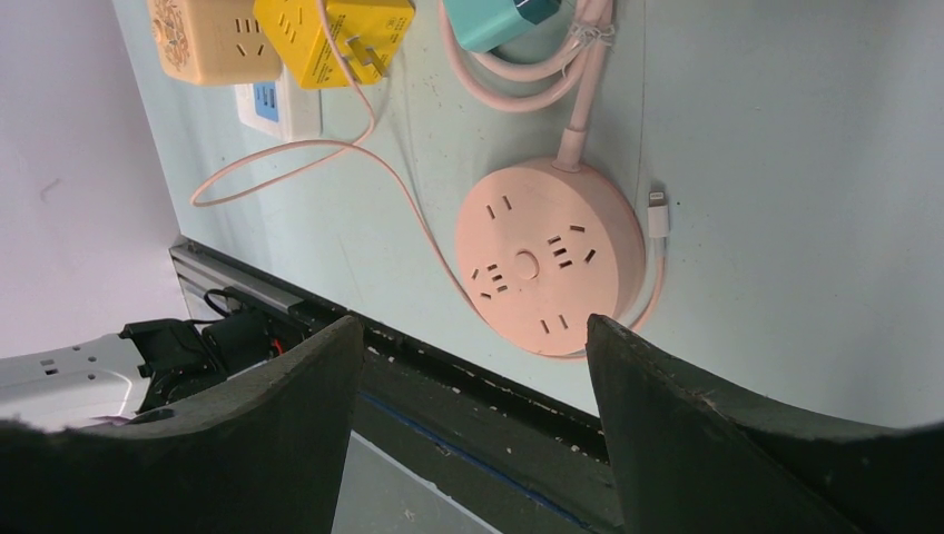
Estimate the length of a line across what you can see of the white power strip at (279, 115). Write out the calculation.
Real size ≈ 4.1 cm
Edge pixels: (275, 81), (283, 140)
Size in the image = sqrt((283 - 275)^2 + (140 - 81)^2) = 60 px
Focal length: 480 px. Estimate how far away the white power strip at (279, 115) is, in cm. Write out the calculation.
Depth = focal length * real size / size in the image = 480 * 4.1 / 60 = 32.8 cm
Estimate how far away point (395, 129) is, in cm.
31.8
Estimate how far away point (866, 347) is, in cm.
18.3
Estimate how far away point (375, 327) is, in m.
0.423
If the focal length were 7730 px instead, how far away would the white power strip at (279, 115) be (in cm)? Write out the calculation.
Depth = focal length * real size / size in the image = 7730 * 4.1 / 60 = 528.2 cm
